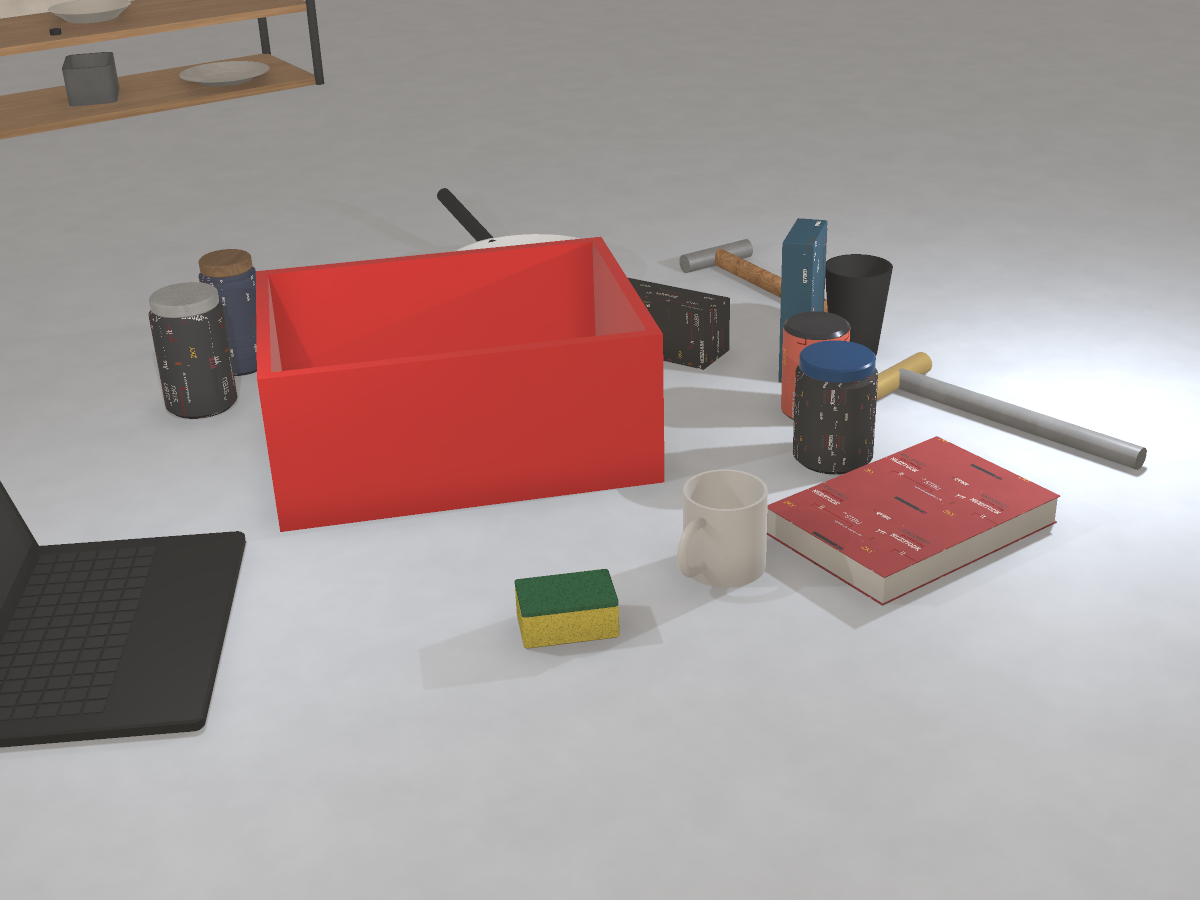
A string stretched from the hammer seen at 1005,412 to the sponge seen at 567,608 would measure 0.6 meters.
The z-distance from the camera to the jar seen at 835,407 is 1.5 meters.
The book seen at 910,518 lies at roughly 1.4 meters from the camera.
The depth at the hammer seen at 1005,412 is 1.6 meters.
The depth of the sponge seen at 567,608 is 1.3 meters.
The picture puts the spot at 672,389 at a depth of 1.8 meters.
